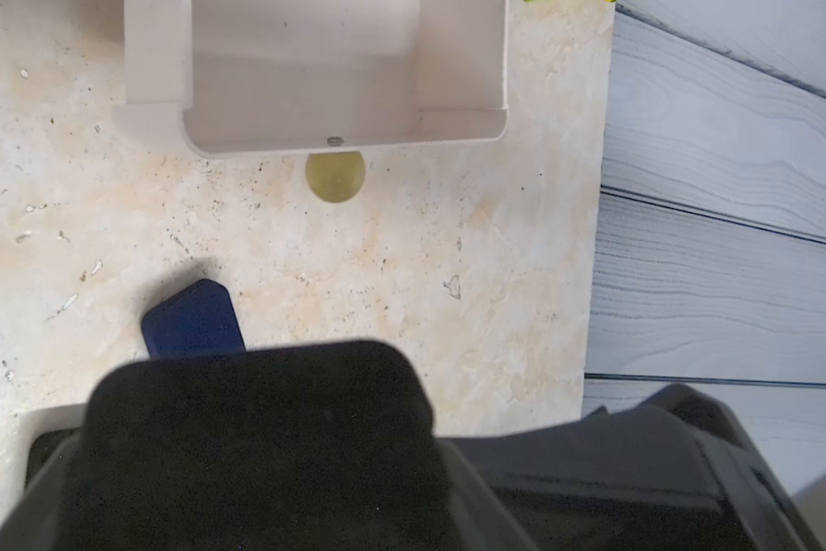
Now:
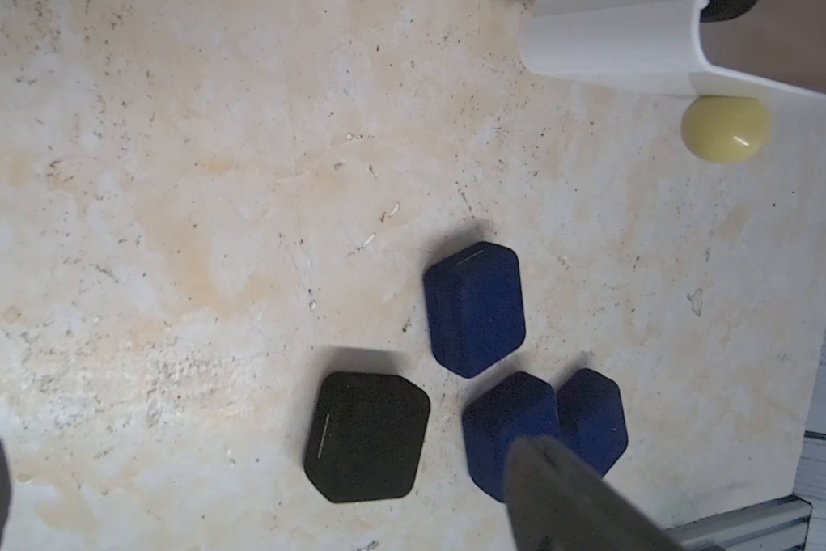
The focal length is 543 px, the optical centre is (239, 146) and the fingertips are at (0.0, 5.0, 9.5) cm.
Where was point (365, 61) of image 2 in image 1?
[38, 135]
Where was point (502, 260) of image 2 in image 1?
[210, 297]
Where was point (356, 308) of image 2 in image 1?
[64, 367]
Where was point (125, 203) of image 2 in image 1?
out of view
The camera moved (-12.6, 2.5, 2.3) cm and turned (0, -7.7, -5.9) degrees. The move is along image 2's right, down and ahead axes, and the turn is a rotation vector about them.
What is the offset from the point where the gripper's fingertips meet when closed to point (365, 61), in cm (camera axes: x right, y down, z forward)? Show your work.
In image 1: (38, 135)
Lens distortion: small
With the camera's turn undone = (38, 135) rotated by (0, 7.7, 5.9) degrees = (119, 119)
Disparity in x = 119 - 365 = -246 px
Pixels from centre = 119 - 239 = -120 px
Depth = (focal length * move right - pixels from centre * move ahead) / disparity = (543 * (-12.6) - (-120) * 2.3) / (-246) = (-6841.8 - (-276)) / (-246) = -6565.8 / (-246) = 26.7 cm
Right of the camera ~ 6.2 cm
Down from the camera ~ -3.9 cm
From the fingertips = (right, down, depth) - fingertips = (6.2, -3.9, 26.7) - (0.0, 5.0, 9.5) = (6.2, -8.9, 17.2) cm
Between the fingers? no
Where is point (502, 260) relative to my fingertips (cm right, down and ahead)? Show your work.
In image 1: (210, 297)
Lens distortion: small
With the camera's turn undone = (210, 297) rotated by (0, 7.7, 5.9) degrees = (268, 297)
Disparity in x = 268 - 502 = -234 px
Pixels from centre = 268 - 239 = 29 px
Depth = (focal length * move right - pixels from centre * move ahead) / disparity = (543 * (-12.6) - 29 * 2.3) / (-234) = (-6841.8 - 66.7) / (-234) = -6908.5 / (-234) = 29.5 cm
Right of the camera ~ 14.3 cm
Down from the camera ~ 5.7 cm
From the fingertips = (right, down, depth) - fingertips = (14.3, 5.7, 29.5) - (0.0, 5.0, 9.5) = (14.3, 0.7, 20.0) cm
Between the fingers? no
